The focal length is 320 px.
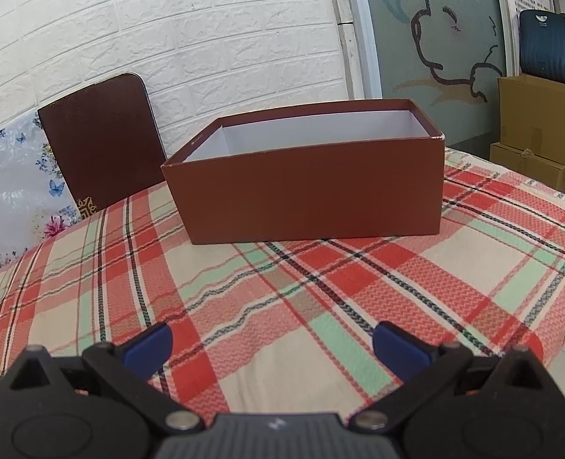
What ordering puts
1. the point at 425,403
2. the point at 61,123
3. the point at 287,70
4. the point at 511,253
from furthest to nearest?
the point at 287,70, the point at 61,123, the point at 511,253, the point at 425,403

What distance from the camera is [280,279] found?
285mm

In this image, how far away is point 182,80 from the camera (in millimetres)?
569

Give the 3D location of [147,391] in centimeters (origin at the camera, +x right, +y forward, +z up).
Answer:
(-3.1, 6.2, -3.7)

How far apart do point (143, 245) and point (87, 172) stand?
0.851 feet

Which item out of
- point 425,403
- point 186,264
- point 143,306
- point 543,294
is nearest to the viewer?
point 425,403

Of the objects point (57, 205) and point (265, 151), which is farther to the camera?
point (57, 205)

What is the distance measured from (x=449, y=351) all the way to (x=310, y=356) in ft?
0.454

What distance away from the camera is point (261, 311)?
0.822 feet

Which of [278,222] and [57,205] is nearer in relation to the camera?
[278,222]

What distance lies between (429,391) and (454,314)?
170mm

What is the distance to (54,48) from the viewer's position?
0.413 metres

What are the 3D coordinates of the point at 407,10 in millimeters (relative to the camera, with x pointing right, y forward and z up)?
(360, 714, 641)

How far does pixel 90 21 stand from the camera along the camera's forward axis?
0.427 m

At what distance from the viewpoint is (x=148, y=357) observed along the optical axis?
102mm

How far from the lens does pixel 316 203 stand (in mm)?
306

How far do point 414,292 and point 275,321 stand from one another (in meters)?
0.111

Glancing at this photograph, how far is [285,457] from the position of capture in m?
0.044

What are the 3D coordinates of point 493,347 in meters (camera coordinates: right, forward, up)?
(0.143, 0.170, -0.077)

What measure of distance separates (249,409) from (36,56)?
2.182 feet

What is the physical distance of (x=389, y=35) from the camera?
72.2 cm

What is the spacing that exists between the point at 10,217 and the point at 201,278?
1.582 feet

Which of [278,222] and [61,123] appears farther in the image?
[61,123]
